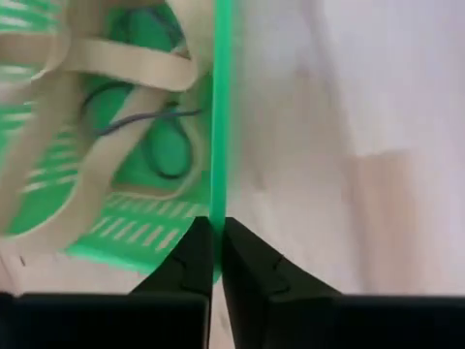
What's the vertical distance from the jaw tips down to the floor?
6.5 cm.
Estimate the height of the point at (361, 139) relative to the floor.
0.0 cm.
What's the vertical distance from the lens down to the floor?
16.7 cm.
